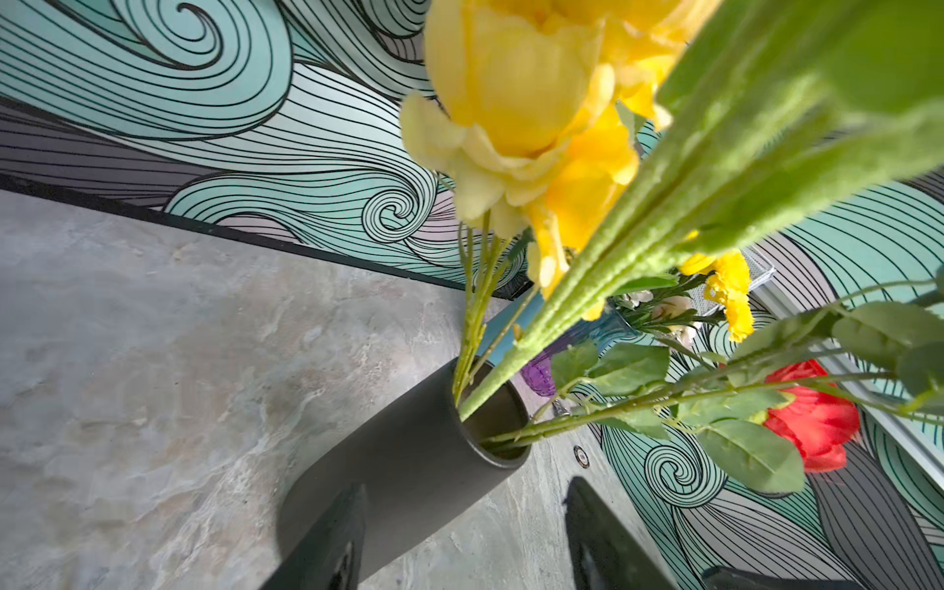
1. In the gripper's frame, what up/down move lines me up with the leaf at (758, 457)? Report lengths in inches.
down 2.9 inches
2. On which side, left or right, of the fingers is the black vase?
left
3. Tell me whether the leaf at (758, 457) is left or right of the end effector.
right
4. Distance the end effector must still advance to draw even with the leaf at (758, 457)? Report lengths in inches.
roughly 2.7 inches
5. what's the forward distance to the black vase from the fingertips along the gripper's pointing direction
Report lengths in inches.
roughly 2.7 inches
